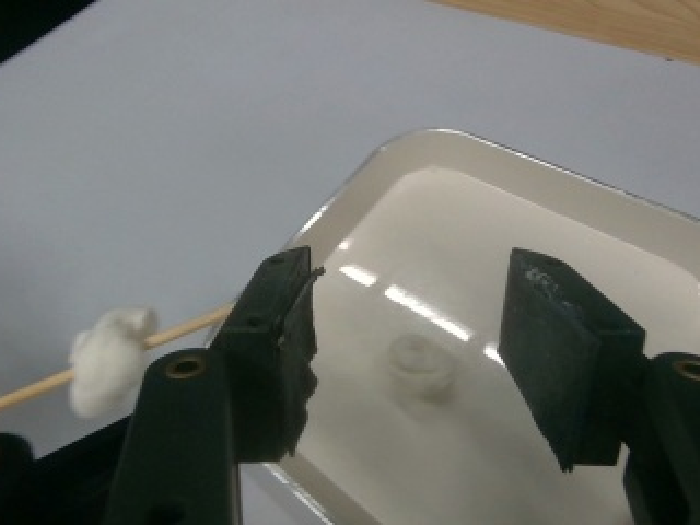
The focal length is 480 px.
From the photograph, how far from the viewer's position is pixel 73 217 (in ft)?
0.827

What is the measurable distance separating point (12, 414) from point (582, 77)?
0.989 ft

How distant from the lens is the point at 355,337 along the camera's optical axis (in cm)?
18.2

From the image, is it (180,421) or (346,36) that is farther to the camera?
(346,36)

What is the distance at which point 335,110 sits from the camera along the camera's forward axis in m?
0.260

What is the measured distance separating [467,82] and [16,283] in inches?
9.83

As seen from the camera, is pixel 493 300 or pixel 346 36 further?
pixel 346 36

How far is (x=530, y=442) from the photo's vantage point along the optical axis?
15.0 centimetres

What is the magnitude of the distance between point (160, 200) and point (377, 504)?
18.0 centimetres

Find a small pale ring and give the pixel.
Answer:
(421, 364)

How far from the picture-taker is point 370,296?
7.49 inches

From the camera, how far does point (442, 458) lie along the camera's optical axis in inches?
6.00

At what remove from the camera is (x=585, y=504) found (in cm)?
13.8

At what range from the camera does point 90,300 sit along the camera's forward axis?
0.719ft

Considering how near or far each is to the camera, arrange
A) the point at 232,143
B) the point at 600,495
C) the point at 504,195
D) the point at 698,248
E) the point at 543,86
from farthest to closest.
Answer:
the point at 232,143, the point at 543,86, the point at 504,195, the point at 698,248, the point at 600,495

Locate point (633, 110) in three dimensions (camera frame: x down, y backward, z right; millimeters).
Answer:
(-72, -219, 133)

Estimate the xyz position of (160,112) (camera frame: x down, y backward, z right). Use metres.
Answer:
(-0.091, -0.289, -0.114)

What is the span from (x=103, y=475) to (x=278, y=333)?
29 millimetres

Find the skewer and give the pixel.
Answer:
(184, 327)
